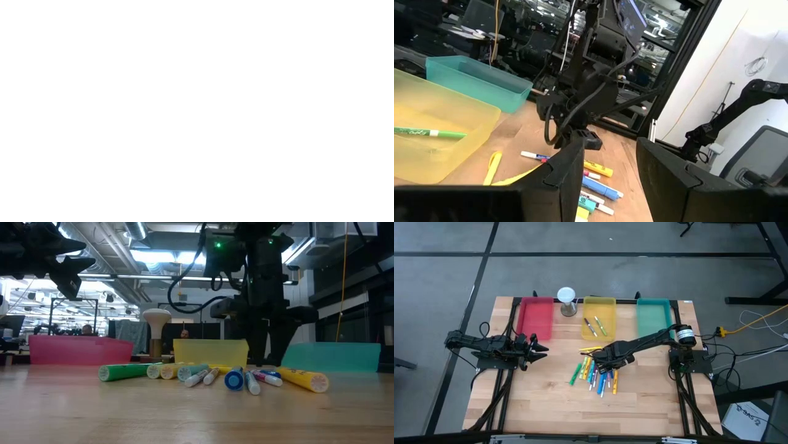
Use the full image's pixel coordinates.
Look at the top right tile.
- What is the Euclidean distance from the gripper fingertips to the green marker at [427, 132]?
a: 15.2 inches
b: 22.1 inches
c: 10.4 inches
- a
